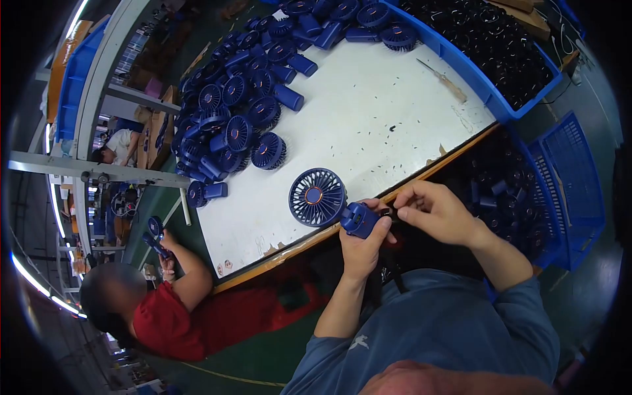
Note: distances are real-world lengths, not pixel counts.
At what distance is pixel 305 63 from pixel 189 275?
2.375 ft

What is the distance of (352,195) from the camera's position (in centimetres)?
40.1

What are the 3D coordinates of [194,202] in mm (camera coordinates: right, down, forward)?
(-415, 23, 581)

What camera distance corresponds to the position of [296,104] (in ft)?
1.458

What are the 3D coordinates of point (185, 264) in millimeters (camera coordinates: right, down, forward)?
(-501, 260, 605)

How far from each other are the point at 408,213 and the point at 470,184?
0.546m

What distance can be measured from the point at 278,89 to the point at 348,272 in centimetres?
44.5

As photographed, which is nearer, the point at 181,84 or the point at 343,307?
the point at 343,307

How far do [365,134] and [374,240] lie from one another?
0.222m

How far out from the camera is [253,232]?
0.503 meters

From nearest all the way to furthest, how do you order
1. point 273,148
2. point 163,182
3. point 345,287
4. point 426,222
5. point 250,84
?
point 426,222
point 345,287
point 273,148
point 250,84
point 163,182

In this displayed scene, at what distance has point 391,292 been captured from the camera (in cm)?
42.2

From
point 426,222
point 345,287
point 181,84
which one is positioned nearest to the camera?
point 426,222

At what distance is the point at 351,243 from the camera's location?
11.87 inches

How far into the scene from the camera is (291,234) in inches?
17.79

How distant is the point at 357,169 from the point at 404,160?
3.76 inches

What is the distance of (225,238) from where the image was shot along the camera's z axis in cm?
55.2

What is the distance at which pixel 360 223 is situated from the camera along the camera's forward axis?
280 millimetres

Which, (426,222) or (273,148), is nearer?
(426,222)

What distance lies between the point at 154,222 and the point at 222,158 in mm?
522

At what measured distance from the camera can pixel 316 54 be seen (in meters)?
0.471

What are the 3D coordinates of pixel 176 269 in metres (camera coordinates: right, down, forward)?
(-0.666, 0.343, 0.724)
